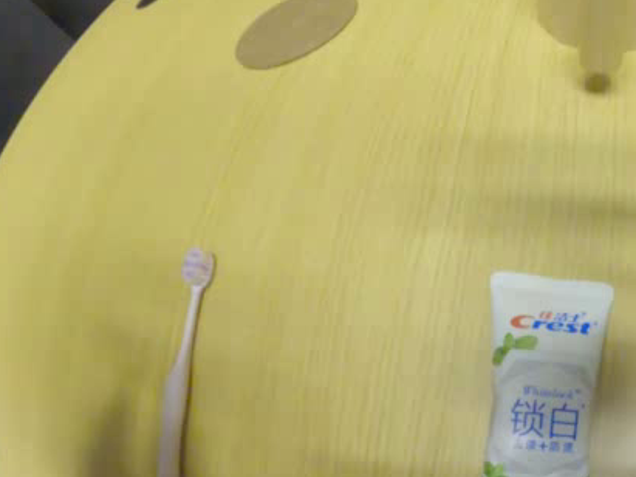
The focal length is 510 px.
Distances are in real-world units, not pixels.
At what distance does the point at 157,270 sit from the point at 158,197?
5.1 cm

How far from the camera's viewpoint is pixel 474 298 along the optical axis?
0.169m

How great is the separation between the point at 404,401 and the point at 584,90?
16.5 cm

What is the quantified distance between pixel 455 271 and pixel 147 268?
17.0 centimetres

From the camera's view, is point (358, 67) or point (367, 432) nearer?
point (367, 432)

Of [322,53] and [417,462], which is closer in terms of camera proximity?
[417,462]

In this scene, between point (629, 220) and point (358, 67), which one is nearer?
point (629, 220)

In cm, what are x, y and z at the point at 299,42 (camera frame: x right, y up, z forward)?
(-2.2, 13.1, 28.1)

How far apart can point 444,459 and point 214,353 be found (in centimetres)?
11.2

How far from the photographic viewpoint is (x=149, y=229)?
275 mm

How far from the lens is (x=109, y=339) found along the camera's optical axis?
264 mm

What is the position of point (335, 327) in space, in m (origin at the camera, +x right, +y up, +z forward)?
(0.006, -0.038, 0.190)

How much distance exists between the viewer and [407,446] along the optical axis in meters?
0.159

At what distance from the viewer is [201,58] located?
0.337 m

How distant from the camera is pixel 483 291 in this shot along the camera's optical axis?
16.9 cm

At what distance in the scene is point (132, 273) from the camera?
0.886ft

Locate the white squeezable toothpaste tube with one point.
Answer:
(536, 456)

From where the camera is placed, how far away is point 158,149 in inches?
12.08
